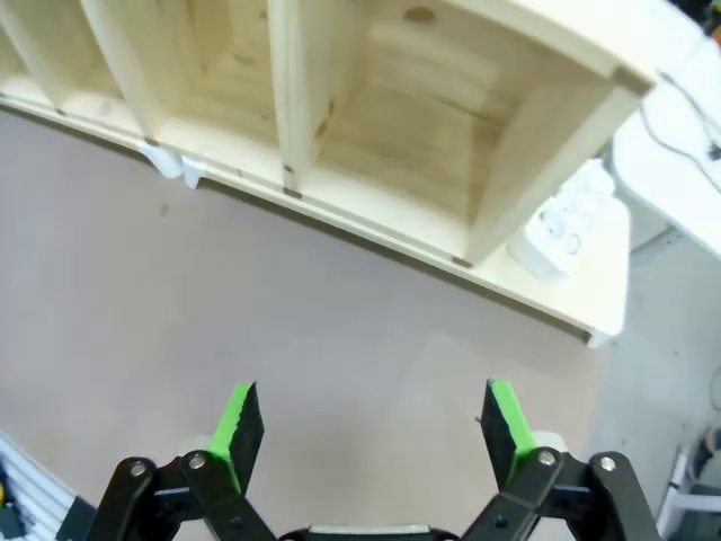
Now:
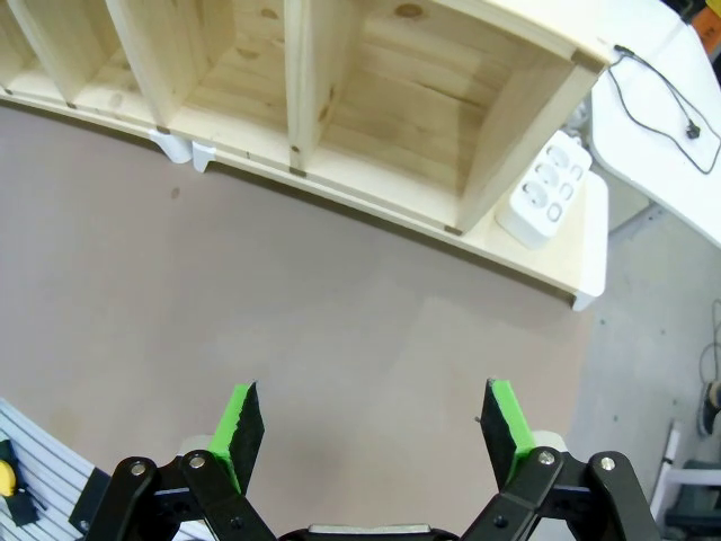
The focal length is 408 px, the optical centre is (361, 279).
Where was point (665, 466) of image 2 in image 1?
[671, 490]
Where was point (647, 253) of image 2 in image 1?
[661, 272]
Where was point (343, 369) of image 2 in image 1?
[335, 409]
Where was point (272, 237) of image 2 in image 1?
[264, 262]
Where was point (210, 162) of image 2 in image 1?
[201, 179]
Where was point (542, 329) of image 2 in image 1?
[553, 369]
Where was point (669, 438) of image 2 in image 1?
[676, 463]
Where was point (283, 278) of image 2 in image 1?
[274, 308]
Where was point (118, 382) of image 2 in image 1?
[99, 410]
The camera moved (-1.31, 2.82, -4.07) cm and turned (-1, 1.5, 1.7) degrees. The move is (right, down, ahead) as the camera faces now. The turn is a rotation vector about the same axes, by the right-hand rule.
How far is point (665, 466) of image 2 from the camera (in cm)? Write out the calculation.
In image 1: (671, 490)
Lens distortion: too large to triangulate
Estimated depth ≈ 127.4 cm
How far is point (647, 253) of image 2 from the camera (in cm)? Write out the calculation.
In image 1: (661, 272)
Lens distortion: too large to triangulate
Estimated depth ≈ 161.9 cm
